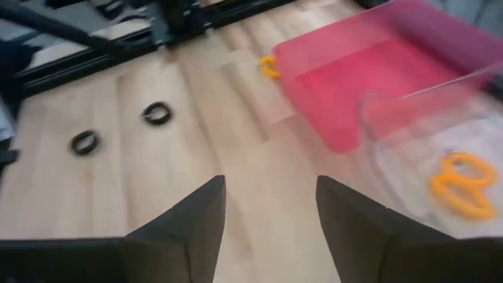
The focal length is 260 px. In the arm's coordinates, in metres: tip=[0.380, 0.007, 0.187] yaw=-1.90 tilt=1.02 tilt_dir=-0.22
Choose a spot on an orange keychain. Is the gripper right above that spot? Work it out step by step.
Orange keychain: pixel (481, 211)
Spot straight below the gripper: (292, 273)
Offset right in the picture ≈ 0.201 m
Offset up in the picture ≈ 0.052 m
Picture right, in the arm's axes = (cos(yaw), sin(yaw)) = (cos(-1.90), sin(-1.90)) = (-0.323, -0.946)
Picture up, in the arm's axes = (-sin(yaw), cos(yaw)) = (0.946, -0.323)
Move = offset right * picture right + offset up * picture up = 0.201 * (-0.323, -0.946) + 0.052 * (0.946, -0.323) = (-0.016, -0.207) m
New position = tip + move = (0.380, 0.007) + (-0.016, -0.207) = (0.364, -0.200) m
Length of the move = sqrt((-0.016)^2 + (-0.207)^2) = 0.208 m
Lined up (within 0.02 m)? 0.208 >= 0.02, so no
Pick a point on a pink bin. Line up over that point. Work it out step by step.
Pink bin: pixel (395, 50)
Spot straight below the gripper: (292, 273)
Offset right in the picture ≈ 0.207 m
Offset up in the picture ≈ 0.336 m
Picture right, in the arm's axes = (cos(yaw), sin(yaw)) = (cos(-1.90), sin(-1.90)) = (-0.323, -0.946)
Picture up, in the arm's axes = (-sin(yaw), cos(yaw)) = (0.946, -0.323)
Move = offset right * picture right + offset up * picture up = 0.207 * (-0.323, -0.946) + 0.336 * (0.946, -0.323) = (0.251, -0.304) m
New position = tip + move = (0.380, 0.007) + (0.251, -0.304) = (0.631, -0.297) m
Length of the move = sqrt(0.251^2 + (-0.304)^2) = 0.394 m
Lined up before moving (within 0.02 m)? 0.394 >= 0.02, so no
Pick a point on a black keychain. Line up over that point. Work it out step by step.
Black keychain: pixel (88, 134)
Spot straight below the gripper: (292, 273)
Offset right in the picture ≈ -0.313 m
Offset up in the picture ≈ 0.211 m
Picture right, in the arm's axes = (cos(yaw), sin(yaw)) = (cos(-1.90), sin(-1.90)) = (-0.323, -0.946)
Picture up, in the arm's axes = (-sin(yaw), cos(yaw)) = (0.946, -0.323)
Move = offset right * picture right + offset up * picture up = -0.313 * (-0.323, -0.946) + 0.211 * (0.946, -0.323) = (0.301, 0.228) m
New position = tip + move = (0.380, 0.007) + (0.301, 0.228) = (0.681, 0.235) m
Length of the move = sqrt(0.301^2 + 0.228^2) = 0.378 m
Lined up before moving (within 0.02 m)? 0.378 >= 0.02, so no
